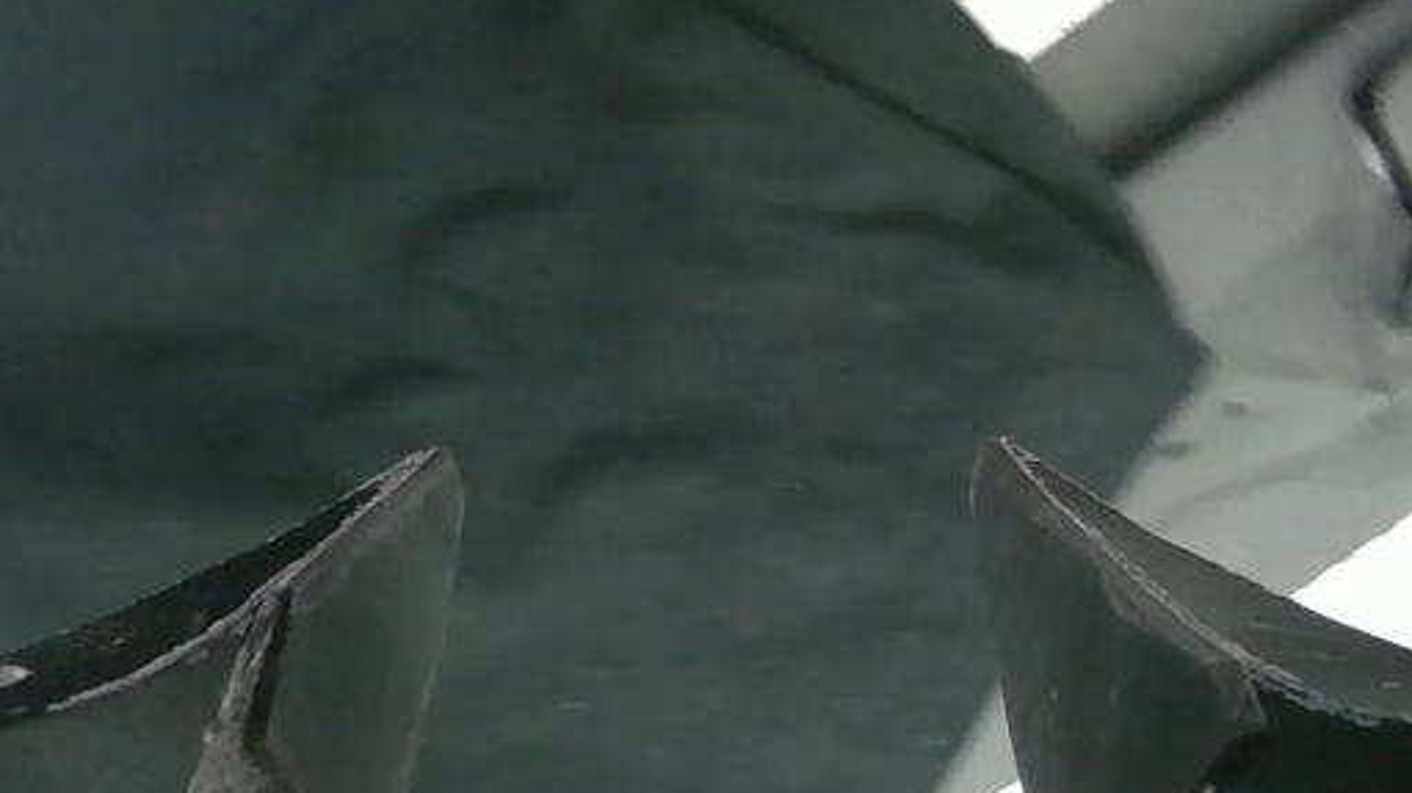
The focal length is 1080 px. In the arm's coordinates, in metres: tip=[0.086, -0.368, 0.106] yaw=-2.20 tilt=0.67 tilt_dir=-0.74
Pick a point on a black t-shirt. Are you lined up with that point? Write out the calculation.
Black t-shirt: pixel (355, 70)
Where the gripper would land if lowered vertically: (680, 336)
Offset right in the image ≈ -0.065 m
Offset up in the image ≈ 0.058 m
Image right, in the arm's axes = (cos(yaw), sin(yaw)) = (cos(-2.20), sin(-2.20)) = (-0.589, -0.808)
Image up, in the arm's axes = (-sin(yaw), cos(yaw)) = (0.808, -0.589)
Move = offset right × image right + offset up × image up = -0.065 × (-0.589, -0.808) + 0.058 × (0.808, -0.589) = (0.085, 0.018) m
Goal = tip + move = (0.086, -0.368) + (0.085, 0.018) = (0.171, -0.350) m
Distance to move = √(0.085² + 0.018²) = 0.087 m
Lined up (within 0.02 m)? 0.087 ≥ 0.02, so no
